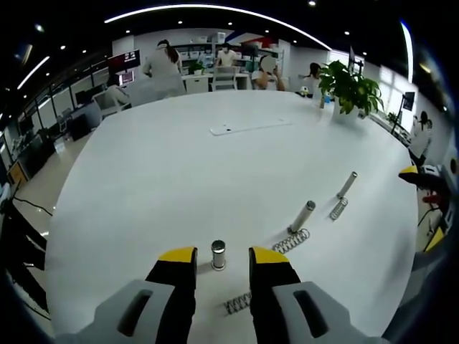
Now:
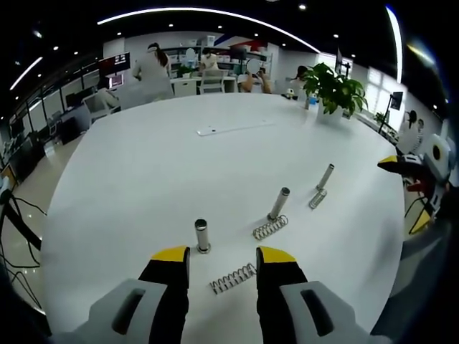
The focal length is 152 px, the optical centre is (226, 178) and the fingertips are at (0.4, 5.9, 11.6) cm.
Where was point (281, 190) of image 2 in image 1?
[306, 204]
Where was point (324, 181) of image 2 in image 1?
[345, 190]
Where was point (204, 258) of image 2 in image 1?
[219, 275]
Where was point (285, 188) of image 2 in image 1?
[311, 202]
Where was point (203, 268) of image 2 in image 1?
[217, 285]
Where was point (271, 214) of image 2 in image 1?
[292, 227]
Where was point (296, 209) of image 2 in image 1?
[317, 221]
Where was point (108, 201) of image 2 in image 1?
[115, 204]
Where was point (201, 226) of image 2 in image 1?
[219, 248]
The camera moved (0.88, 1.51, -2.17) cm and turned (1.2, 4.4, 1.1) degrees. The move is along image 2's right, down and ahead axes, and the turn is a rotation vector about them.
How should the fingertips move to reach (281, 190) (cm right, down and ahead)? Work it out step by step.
In image 1: (306, 204)
Lens distortion: too large to triangulate
Estimated depth: about 17.2 cm
Right of the camera: about 6.6 cm
Down from the camera: about 1.5 cm
From the fingertips = (right, down, depth) - fingertips = (6.6, 1.5, 17.2) - (0.4, 5.9, 11.6) = (6.2, -4.4, 5.6) cm
Between the fingers? no
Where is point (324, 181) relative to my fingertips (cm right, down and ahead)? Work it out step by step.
In image 1: (345, 190)
Lens distortion: too large to triangulate
Estimated depth: about 24.4 cm
Right of the camera: about 18.6 cm
Down from the camera: about 0.6 cm
From the fingertips = (right, down, depth) - fingertips = (18.6, 0.6, 24.4) - (0.4, 5.9, 11.6) = (18.2, -5.3, 12.8) cm
Between the fingers? no
